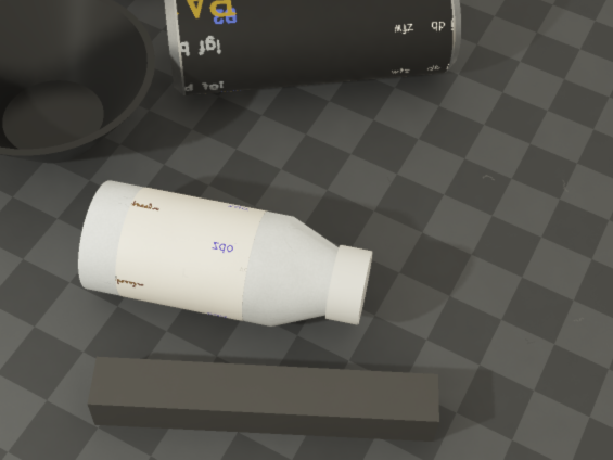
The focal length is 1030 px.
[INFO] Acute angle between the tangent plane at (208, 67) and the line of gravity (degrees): 13 deg
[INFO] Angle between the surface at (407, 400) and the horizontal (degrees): 0 deg
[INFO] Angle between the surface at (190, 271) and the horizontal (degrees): 49 deg
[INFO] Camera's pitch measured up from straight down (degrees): 34 deg
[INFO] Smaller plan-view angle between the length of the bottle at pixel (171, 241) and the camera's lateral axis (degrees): 13 deg
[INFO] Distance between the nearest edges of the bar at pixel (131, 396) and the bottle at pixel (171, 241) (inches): 0.7 inches
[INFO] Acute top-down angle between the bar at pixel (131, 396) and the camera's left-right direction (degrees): 3 deg
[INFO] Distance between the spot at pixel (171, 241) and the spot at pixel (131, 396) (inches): 2.3 inches
